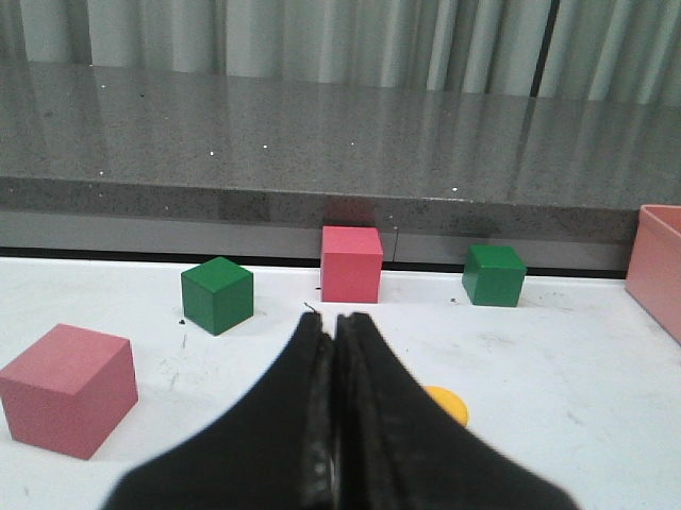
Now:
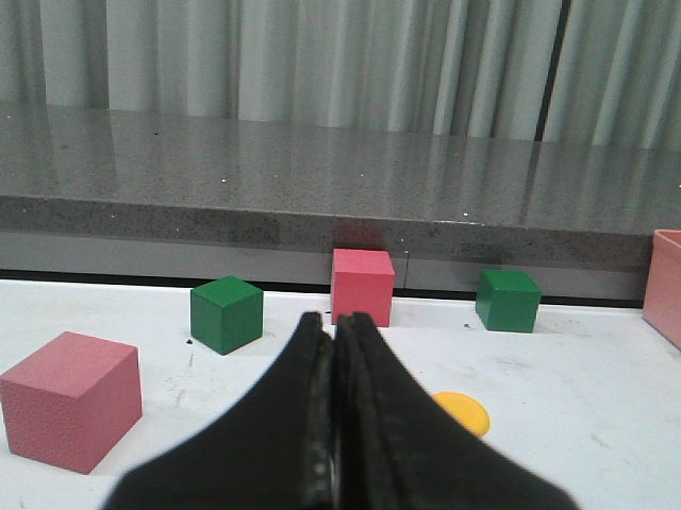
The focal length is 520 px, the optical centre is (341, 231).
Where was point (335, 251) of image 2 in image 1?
[324, 228]
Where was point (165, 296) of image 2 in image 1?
[156, 274]
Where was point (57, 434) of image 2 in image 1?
[57, 426]
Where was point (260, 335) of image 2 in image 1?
[251, 314]
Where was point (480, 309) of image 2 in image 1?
[467, 283]
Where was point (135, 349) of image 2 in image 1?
[127, 341]
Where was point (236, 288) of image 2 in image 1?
[227, 272]
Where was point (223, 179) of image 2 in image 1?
[212, 151]
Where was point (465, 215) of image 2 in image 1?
[454, 190]
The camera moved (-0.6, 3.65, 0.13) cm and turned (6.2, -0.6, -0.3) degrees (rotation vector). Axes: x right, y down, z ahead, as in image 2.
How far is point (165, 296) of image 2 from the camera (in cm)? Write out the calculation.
Match in image 1: (156, 274)
Lens distortion: small
Corrected for the turn = (156, 274) rotated by (-6.2, 0.6, 0.3) degrees = (159, 330)
Parallax in y = 330 - 296 = 34 px
Pixels from centre = 330 - 231 = 99 px
Depth = (focal length × move down - pixels from centre × move ahead) / parallax = (520 × 3.65 - 99 × 0.13) / 34 = (1898 - 12.87) / 34 = 1885.13 / 34 = 55.4 cm
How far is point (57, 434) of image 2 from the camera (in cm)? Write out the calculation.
Match in image 1: (57, 426)
Lens distortion: small
Corrected for the turn = (57, 426) rotated by (-6.2, 0.6, 0.3) degrees = (49, 490)
Parallax in y = 490 - 434 = 56 px
Pixels from centre = 490 - 231 = 259 px
Depth = (focal length × move down - pixels from centre × move ahead) / parallax = (520 × 3.65 - 259 × 0.13) / 56 = (1898 - 33.67) / 56 = 1864.33 / 56 = 33.3 cm
